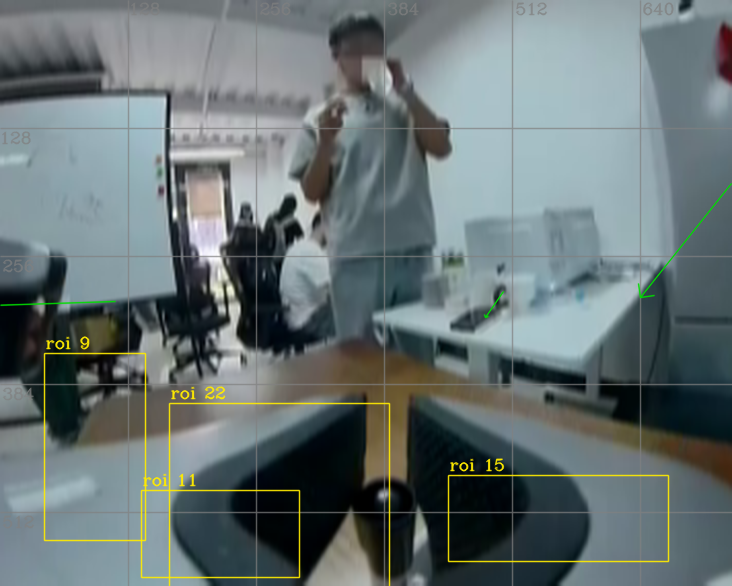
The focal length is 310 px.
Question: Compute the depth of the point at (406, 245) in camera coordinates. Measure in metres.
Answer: Looks like 1.02 m.

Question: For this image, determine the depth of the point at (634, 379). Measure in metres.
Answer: The point at (634, 379) sits about 1.21 m away.

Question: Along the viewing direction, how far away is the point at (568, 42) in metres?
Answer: 1.09 m or so.

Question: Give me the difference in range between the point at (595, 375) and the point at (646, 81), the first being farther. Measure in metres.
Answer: Roughly 0.71 m.

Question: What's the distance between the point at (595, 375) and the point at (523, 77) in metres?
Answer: Roughly 1.68 m in a straight line.

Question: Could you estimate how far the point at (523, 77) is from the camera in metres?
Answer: Estimated at 1.37 m.

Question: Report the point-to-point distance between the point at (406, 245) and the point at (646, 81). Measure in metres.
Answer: 1.00 m or so.

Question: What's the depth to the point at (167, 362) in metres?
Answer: Roughly 2.79 m from the viewpoint.

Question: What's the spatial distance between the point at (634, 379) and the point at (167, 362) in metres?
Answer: Approximately 3.60 m.

